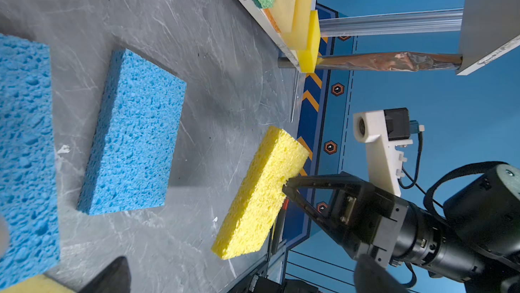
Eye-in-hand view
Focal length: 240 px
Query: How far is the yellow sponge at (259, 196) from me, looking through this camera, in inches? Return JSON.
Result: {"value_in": 9.0}
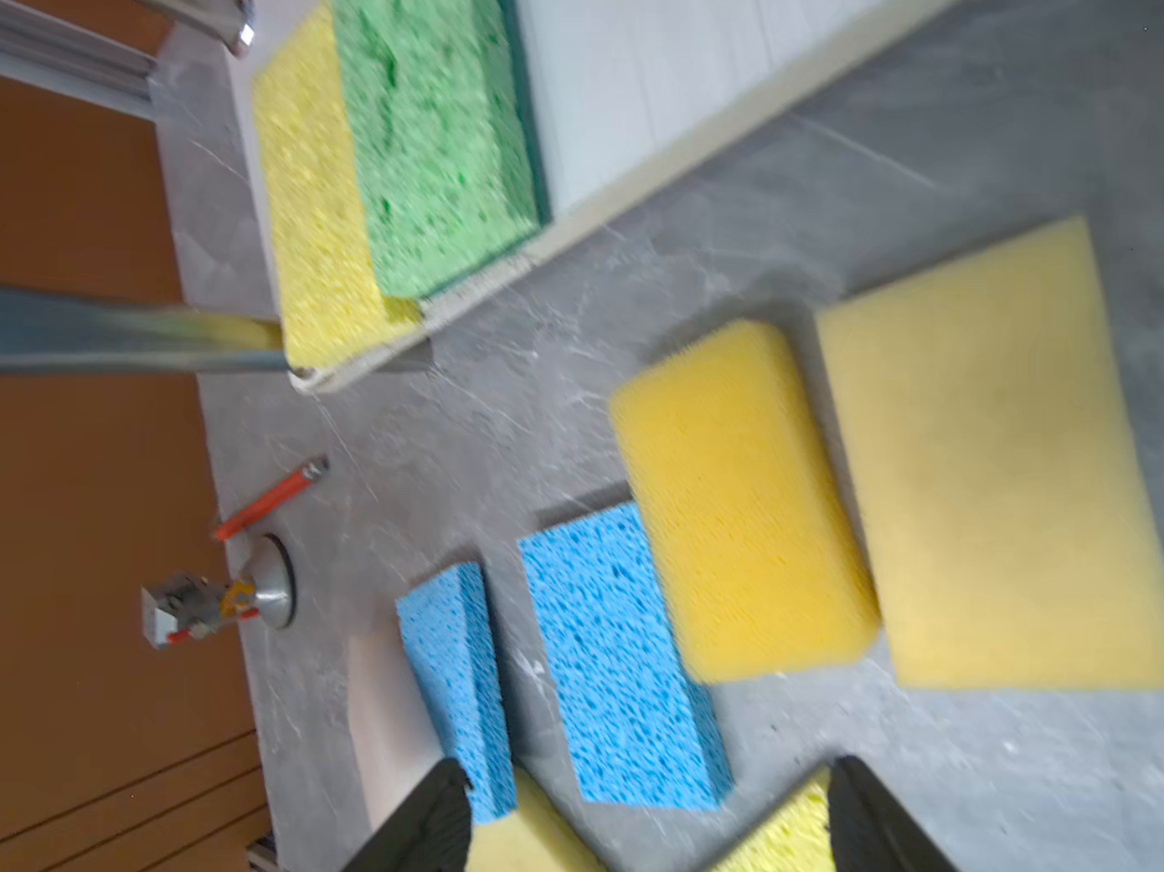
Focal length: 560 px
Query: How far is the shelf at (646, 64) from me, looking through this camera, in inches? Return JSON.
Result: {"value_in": 6.1}
